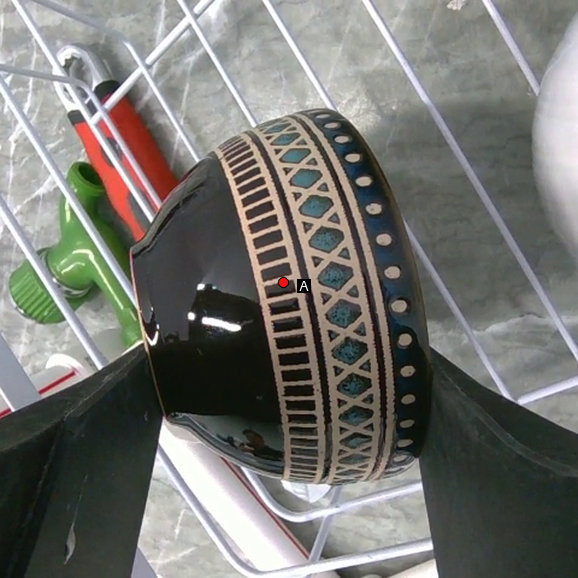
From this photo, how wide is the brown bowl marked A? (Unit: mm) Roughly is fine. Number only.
65
